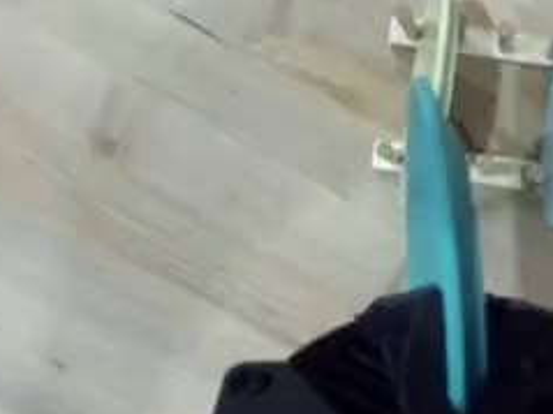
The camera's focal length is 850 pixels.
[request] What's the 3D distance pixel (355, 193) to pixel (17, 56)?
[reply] 0.207 metres
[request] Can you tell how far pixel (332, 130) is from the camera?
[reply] 0.484 metres
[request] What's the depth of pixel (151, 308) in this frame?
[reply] 0.512 metres
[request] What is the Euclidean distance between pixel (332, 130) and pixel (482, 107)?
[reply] 0.086 metres
